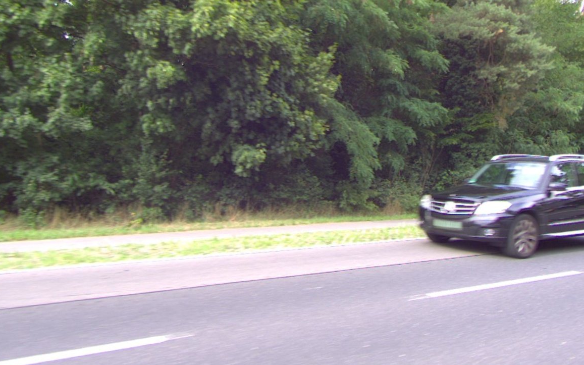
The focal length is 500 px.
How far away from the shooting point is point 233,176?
49.1ft

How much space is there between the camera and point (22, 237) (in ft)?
31.7

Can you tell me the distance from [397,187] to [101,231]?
11505 mm

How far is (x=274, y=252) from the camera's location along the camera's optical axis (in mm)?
7880

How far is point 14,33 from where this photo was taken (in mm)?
11667

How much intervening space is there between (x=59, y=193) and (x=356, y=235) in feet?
25.3

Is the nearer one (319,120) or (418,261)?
(418,261)

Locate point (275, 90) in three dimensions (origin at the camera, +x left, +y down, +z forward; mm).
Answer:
(448, -2341, 13045)

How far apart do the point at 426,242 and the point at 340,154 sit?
8.90 m

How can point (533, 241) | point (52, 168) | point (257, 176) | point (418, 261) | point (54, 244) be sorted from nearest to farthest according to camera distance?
point (418, 261), point (54, 244), point (533, 241), point (52, 168), point (257, 176)

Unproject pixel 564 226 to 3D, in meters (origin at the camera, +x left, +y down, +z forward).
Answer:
(-4.71, 0.72, 9.16)

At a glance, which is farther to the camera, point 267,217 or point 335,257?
point 267,217

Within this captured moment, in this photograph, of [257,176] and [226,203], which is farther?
[257,176]

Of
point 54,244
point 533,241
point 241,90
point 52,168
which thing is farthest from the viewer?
point 52,168

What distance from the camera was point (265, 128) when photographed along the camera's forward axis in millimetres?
13585

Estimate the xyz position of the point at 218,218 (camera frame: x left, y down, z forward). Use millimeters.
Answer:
(2138, 993, 14178)

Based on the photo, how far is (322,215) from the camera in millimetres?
14223

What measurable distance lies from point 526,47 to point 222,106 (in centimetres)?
1182

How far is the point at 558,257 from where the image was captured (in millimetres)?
8545

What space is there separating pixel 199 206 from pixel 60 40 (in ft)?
18.8

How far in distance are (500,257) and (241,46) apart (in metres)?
6.82

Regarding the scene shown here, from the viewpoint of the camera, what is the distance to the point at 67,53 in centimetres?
1222

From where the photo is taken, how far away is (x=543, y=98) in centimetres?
2273
